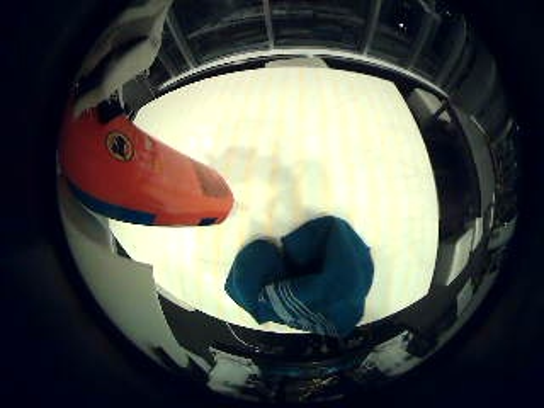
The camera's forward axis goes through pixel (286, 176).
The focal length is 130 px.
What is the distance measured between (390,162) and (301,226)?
31.2 cm

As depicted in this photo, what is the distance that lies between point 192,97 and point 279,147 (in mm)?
549

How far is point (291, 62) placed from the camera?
1.079 meters

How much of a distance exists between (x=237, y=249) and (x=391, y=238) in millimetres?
386

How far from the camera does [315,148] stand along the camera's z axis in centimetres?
33.8

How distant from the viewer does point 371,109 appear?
1.278ft

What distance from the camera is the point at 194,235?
0.873 ft

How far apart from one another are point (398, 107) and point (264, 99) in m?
0.550

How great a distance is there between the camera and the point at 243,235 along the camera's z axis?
0.873 feet

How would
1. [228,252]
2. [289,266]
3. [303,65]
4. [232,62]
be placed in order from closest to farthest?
[289,266]
[228,252]
[303,65]
[232,62]

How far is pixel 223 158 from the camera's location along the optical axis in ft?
1.117

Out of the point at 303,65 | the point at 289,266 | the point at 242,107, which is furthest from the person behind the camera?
the point at 303,65

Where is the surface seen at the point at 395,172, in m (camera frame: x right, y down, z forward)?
(0.307, 0.009, 0.307)

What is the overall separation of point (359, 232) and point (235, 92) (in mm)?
628

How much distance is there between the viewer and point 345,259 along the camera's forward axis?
16.0cm

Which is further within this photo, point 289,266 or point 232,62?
point 232,62

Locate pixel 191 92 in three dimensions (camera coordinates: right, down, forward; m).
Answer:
(-0.520, -0.406, 0.501)

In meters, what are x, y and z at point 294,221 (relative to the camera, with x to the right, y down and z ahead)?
(0.012, 0.117, 0.274)

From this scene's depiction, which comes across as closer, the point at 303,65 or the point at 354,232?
the point at 354,232

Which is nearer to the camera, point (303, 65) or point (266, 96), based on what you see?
point (266, 96)

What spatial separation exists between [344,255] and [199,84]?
2.955 ft

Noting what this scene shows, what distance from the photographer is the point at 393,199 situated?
0.923 feet

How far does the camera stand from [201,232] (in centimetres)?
26.9
